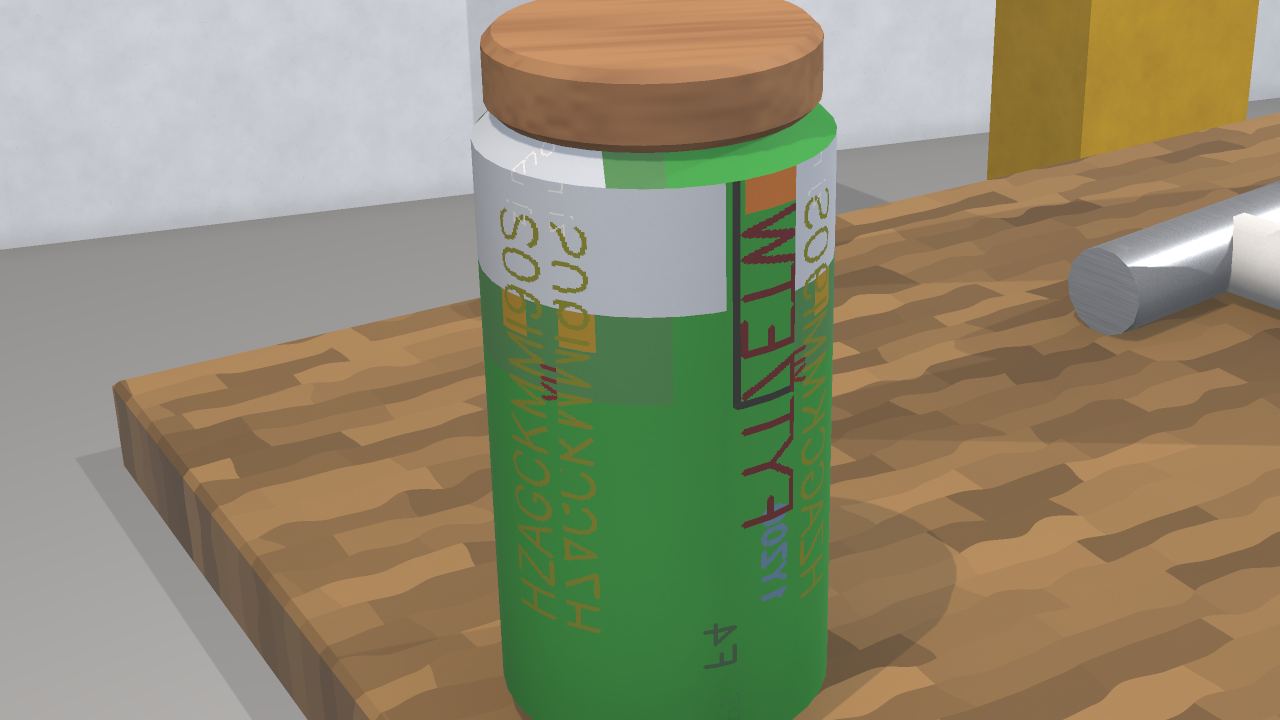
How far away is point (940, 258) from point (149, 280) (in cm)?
219.3

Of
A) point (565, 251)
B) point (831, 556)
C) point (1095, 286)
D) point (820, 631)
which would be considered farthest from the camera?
point (1095, 286)

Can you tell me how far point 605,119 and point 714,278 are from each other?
3.5cm

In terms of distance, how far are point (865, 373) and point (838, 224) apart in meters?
0.120

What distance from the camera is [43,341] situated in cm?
251.7

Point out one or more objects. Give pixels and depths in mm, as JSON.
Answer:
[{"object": "jar", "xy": [658, 354], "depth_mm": 355}]

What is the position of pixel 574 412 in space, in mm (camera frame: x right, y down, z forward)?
(-12, 10, 364)

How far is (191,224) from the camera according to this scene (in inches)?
113.47

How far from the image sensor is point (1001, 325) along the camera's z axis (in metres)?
0.594

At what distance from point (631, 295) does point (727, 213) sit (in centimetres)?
2.2

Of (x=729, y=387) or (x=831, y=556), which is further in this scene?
(x=831, y=556)

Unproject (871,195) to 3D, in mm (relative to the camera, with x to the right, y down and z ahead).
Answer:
(344, -245, 2938)

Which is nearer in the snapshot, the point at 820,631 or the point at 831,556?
the point at 820,631

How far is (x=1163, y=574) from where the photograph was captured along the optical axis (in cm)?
46.1

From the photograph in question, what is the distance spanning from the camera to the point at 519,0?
2888 millimetres

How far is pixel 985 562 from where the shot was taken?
0.468 meters

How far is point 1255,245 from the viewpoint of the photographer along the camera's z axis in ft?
1.937

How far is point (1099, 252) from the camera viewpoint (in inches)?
22.79
